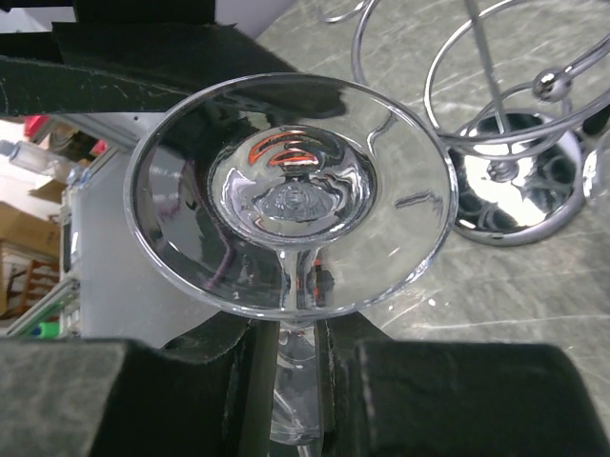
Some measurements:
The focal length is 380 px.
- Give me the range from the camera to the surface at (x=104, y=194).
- 86.1 centimeters
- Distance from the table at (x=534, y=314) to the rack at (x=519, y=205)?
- 10.8 centimeters
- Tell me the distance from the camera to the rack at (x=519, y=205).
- 37.4 centimeters
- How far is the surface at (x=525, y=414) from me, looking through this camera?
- 3.0 centimeters
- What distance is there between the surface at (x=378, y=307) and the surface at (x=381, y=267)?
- 33.9 centimeters
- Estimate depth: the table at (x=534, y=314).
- 34.1 centimeters
